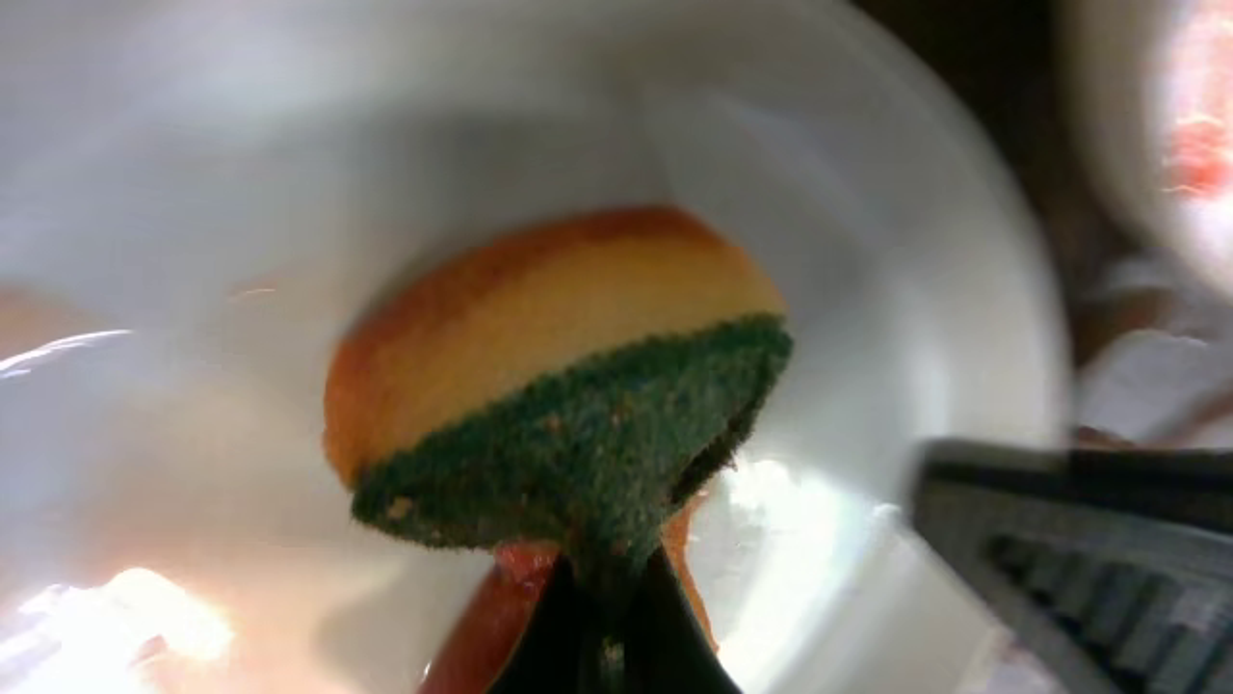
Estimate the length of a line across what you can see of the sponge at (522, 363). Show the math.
Actual size ≈ 4.6 cm
Opposite edges: (418, 282), (689, 495)
Apparent size = √((689 - 418)² + (495 - 282)²) = 345 px
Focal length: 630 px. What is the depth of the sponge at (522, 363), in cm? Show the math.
Distance from the camera = focal length × actual size / apparent size = 630 × 4.6 / 345 = 8.4 cm
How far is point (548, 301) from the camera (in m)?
0.082
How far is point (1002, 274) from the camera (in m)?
0.118
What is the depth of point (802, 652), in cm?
13.5
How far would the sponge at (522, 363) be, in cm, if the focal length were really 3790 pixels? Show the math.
Distance from the camera = focal length × actual size / apparent size = 3790 × 4.6 / 345 = 50.5 cm
